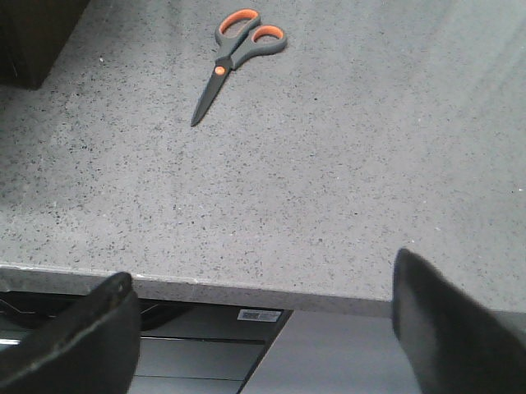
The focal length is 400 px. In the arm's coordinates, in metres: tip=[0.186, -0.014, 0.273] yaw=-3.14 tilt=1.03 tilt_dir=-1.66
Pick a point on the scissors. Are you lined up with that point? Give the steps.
Scissors: pixel (242, 47)
Spot straight below the gripper: below the image
Error right in the image ≈ -0.001 m
Error up in the image ≈ 0.351 m
Image right, in the arm's axes = (cos(yaw), sin(yaw)) = (cos(-3.14), sin(-3.14)) = (-1.000, -0.002)
Image up, in the arm's axes = (-sin(yaw), cos(yaw)) = (0.002, -1.000)
Move = error right × image right + error up × image up = -0.001 × (-1.000, -0.002) + 0.351 × (0.002, -1.000) = (0.002, -0.351) m
New position = tip + move = (0.186, -0.014) + (0.002, -0.351) = (0.188, -0.365) m
Length of the move = √(0.002² + (-0.351)²) = 0.351 m
Lined up (within 0.02 m)? 0.351 ≥ 0.02, so no
